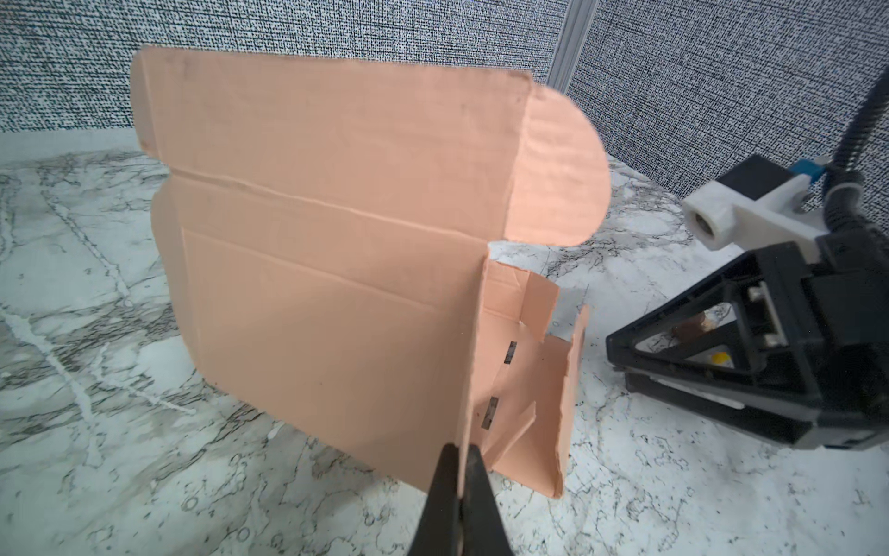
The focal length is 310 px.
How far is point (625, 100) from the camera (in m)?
0.60
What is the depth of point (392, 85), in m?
0.08
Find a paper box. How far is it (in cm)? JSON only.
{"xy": [353, 174], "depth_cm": 9.0}
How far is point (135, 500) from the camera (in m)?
0.15
